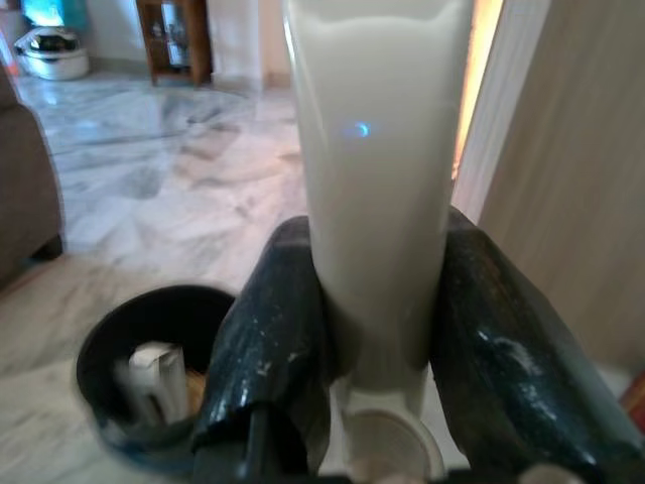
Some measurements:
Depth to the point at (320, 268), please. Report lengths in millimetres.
64 millimeters
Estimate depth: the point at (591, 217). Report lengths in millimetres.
786 millimeters
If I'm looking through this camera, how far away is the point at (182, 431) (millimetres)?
568 millimeters
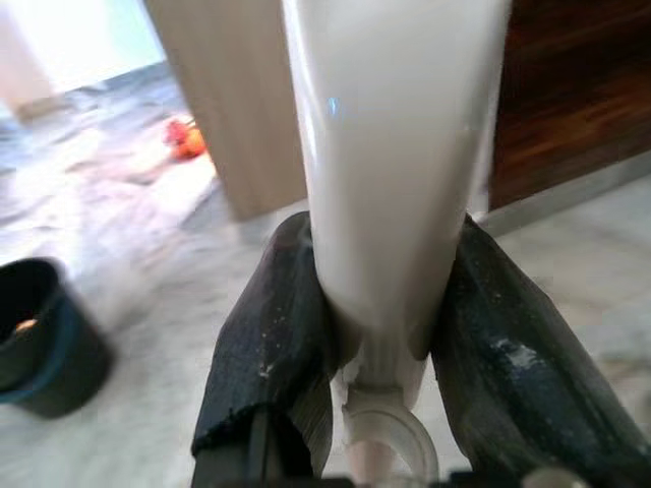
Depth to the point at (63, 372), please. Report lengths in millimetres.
874 millimeters
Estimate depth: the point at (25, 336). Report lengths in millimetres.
818 millimeters
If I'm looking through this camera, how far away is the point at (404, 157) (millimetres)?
88 millimeters
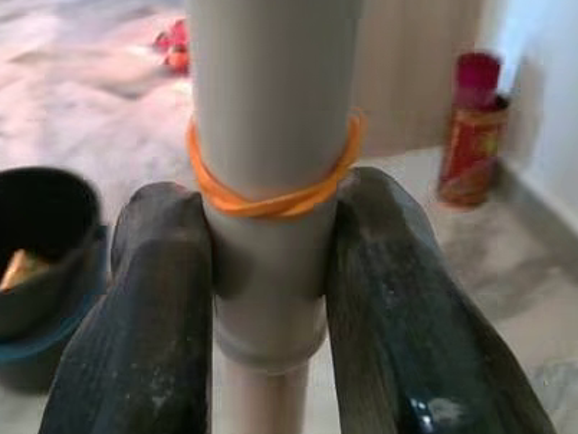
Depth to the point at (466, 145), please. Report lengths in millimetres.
1175 millimeters
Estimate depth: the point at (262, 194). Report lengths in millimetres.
73 millimeters
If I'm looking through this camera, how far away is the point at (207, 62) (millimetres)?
66 millimeters
